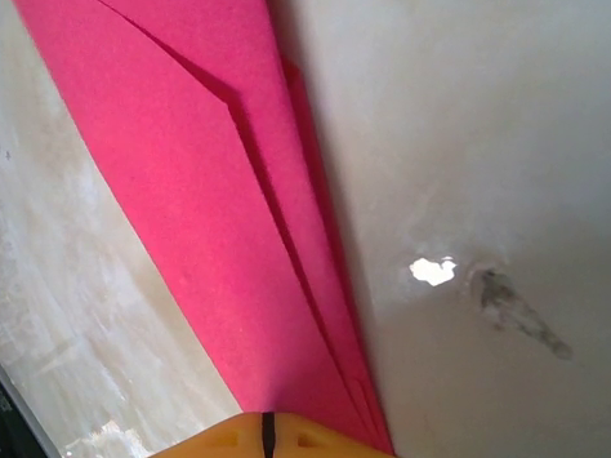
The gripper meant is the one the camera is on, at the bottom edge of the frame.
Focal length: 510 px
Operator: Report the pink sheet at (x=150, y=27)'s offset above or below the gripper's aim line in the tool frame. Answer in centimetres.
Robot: 6.9 cm up
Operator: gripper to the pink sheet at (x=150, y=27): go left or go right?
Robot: Left
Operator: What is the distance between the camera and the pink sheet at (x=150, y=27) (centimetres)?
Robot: About 7.9 cm
